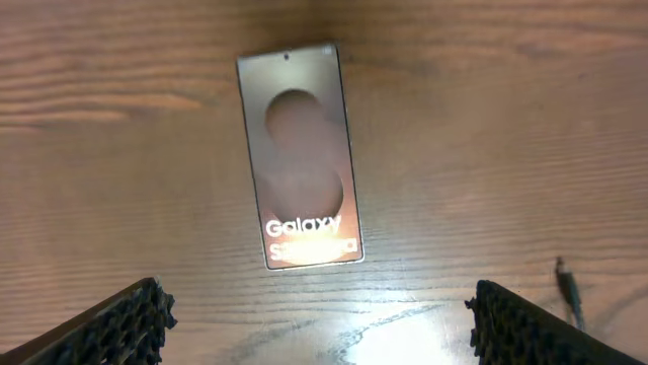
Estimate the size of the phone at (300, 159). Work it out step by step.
Actual size ≈ 16.0 cm
Edge pixels: (286, 51), (315, 264)
Apparent size = √((315 − 286)² + (264 − 51)²) = 215 px
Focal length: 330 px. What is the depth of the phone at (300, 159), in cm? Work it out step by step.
Distance from the camera = focal length × actual size ÷ apparent size = 330 × 16.0 ÷ 215 = 24.6 cm
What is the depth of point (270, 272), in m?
0.265
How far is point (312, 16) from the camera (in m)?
0.247
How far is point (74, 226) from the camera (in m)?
0.265
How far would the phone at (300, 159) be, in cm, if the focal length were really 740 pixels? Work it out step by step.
Distance from the camera = focal length × actual size ÷ apparent size = 740 × 16.0 ÷ 215 = 55.1 cm
